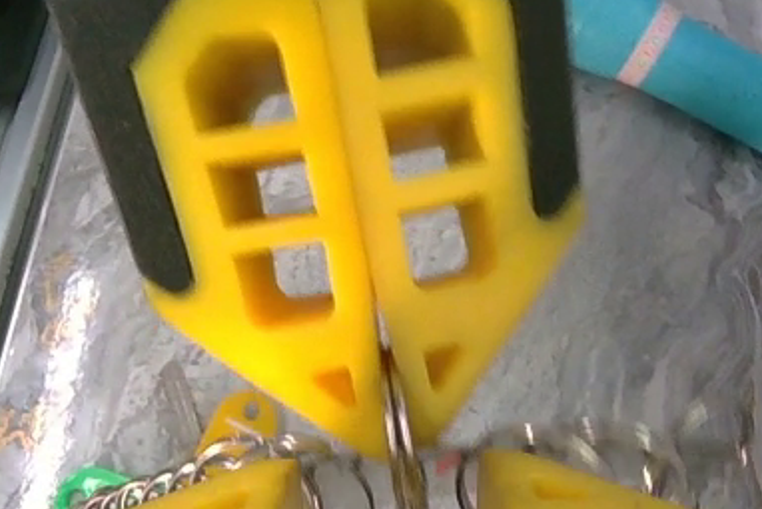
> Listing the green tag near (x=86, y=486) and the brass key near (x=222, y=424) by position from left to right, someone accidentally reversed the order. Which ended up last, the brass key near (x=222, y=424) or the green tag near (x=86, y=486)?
The green tag
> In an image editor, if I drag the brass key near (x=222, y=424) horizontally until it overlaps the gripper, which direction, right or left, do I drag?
Right
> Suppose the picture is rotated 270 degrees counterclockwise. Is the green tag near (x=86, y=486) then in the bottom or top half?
Top
